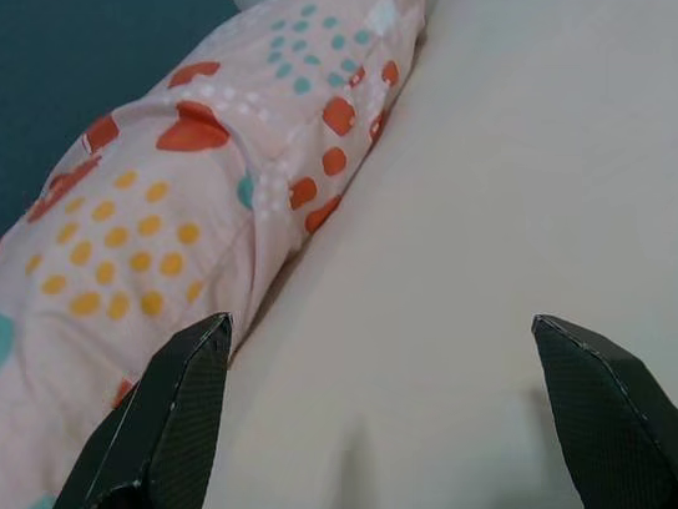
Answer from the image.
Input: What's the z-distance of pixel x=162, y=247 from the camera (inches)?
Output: 12.7
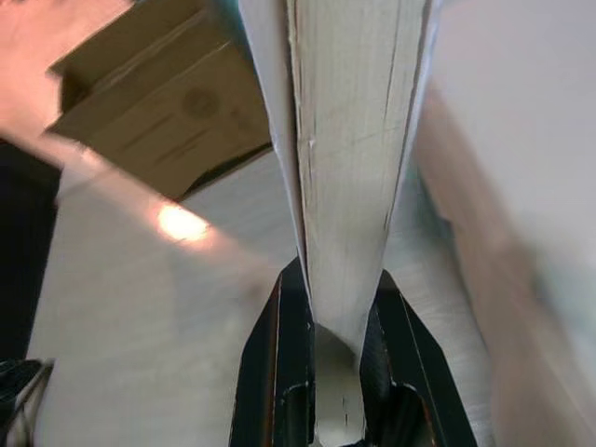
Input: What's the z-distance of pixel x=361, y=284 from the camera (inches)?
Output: 2.6
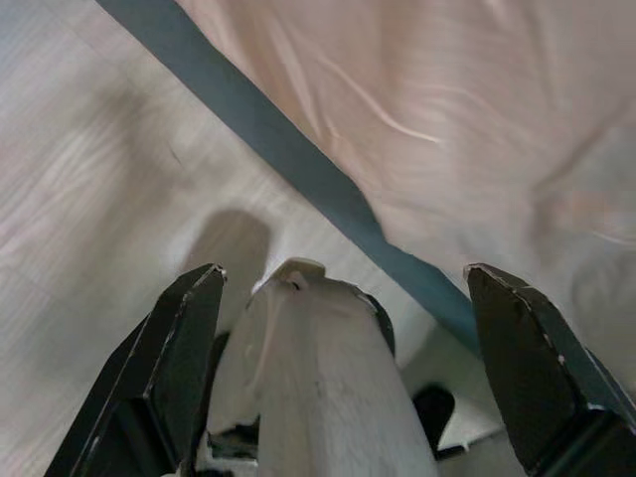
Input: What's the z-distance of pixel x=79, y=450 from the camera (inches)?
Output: 2.4
